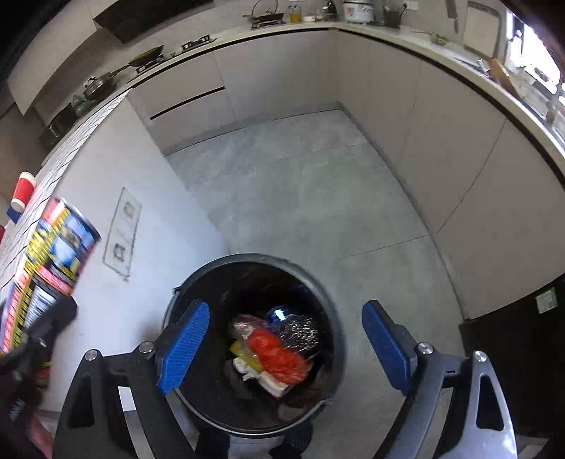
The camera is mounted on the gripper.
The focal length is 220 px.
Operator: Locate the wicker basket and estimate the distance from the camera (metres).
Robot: I can't see the wicker basket here.
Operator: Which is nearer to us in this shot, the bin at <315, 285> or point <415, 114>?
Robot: The bin at <315, 285> is closer.
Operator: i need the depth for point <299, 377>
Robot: 0.284 m, roughly.
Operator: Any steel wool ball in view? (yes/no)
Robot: no
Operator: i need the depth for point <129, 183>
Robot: 0.386 m or so.
